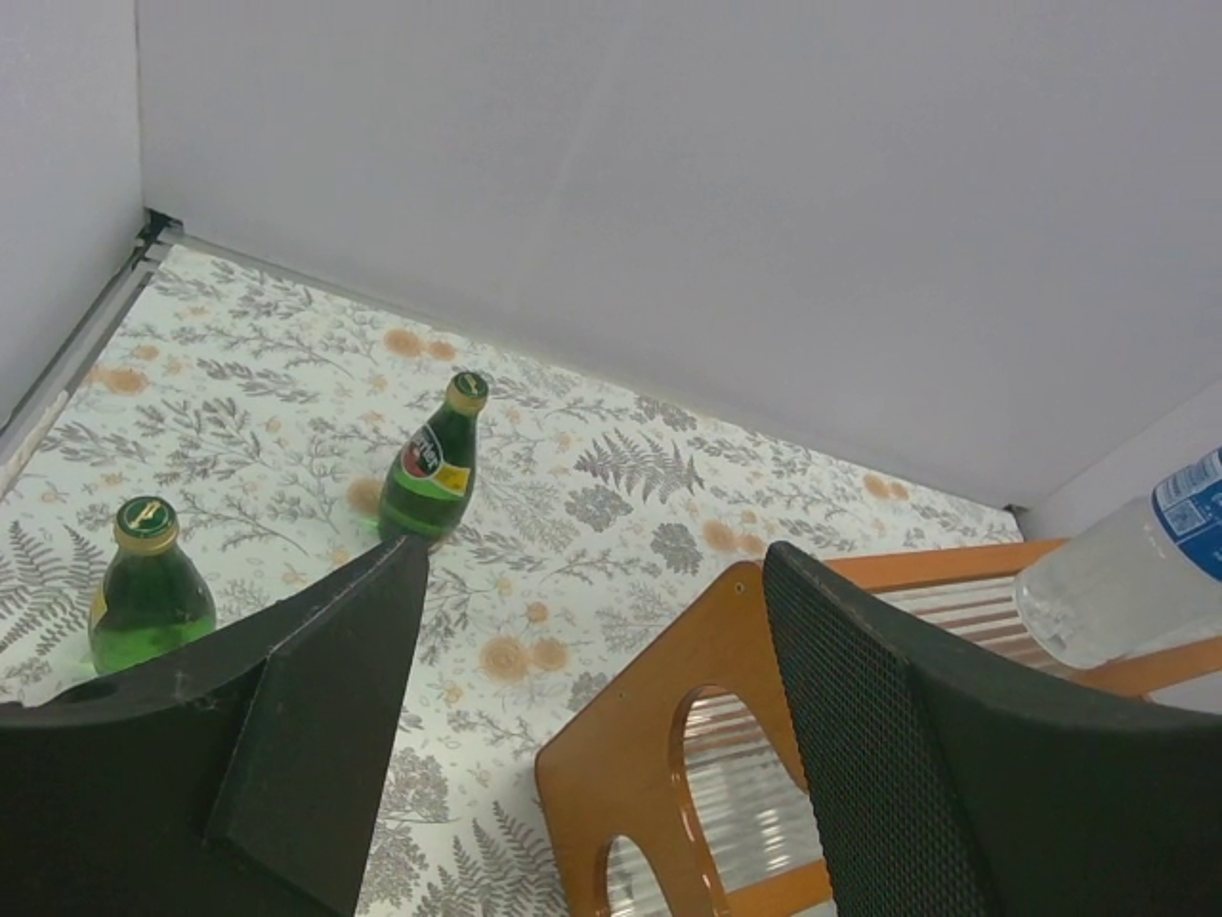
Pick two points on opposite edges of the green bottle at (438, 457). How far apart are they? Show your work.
Physical span ≈ 5.5 cm
Edge pixels: (402, 448), (475, 467)
Apparent span = √((475 - 402)² + (467 - 448)²) = 75 px
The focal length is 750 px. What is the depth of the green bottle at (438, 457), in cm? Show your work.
Depth = focal length × physical span / apparent span = 750 × 5.5 / 75 = 55.0 cm
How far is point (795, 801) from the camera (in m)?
0.63
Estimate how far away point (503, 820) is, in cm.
52.9
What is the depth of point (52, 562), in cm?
51.2
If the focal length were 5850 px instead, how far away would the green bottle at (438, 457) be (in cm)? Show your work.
Depth = focal length × physical span / apparent span = 5850 × 5.5 / 75 = 429.0 cm
